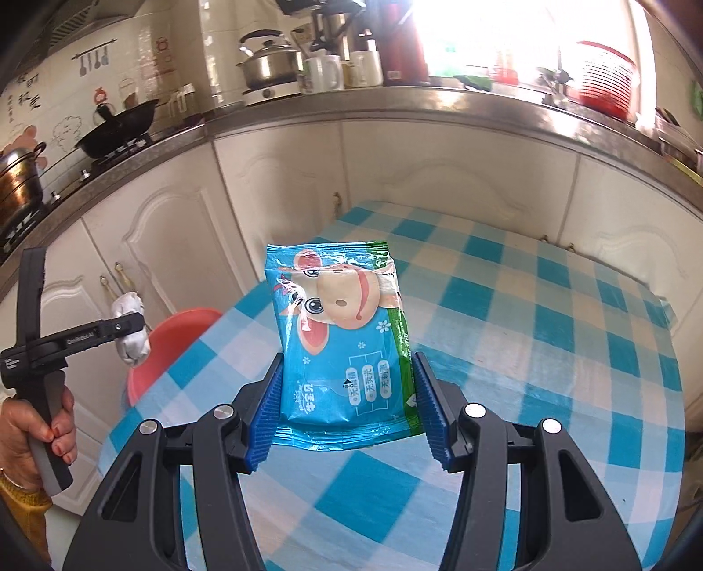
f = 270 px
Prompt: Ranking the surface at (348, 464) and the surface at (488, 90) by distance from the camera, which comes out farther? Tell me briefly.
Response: I think the surface at (488, 90).

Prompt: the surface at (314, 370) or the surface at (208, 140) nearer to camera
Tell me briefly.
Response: I'd say the surface at (314, 370).

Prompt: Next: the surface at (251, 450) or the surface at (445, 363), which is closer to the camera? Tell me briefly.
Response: The nearer one is the surface at (251, 450).

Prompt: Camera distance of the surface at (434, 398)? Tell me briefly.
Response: Depth: 8.5 cm.

